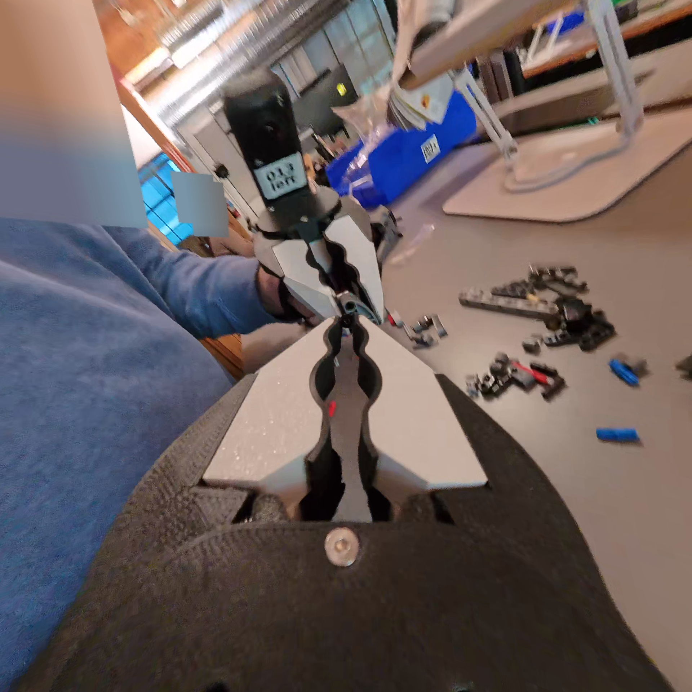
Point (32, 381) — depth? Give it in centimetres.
approx. 17.3 centimetres
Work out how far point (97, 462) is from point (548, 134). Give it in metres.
approx. 0.640 metres
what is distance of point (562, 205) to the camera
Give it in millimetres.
approx. 296 millimetres
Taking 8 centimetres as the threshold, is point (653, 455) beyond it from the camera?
yes
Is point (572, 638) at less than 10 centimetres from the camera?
yes
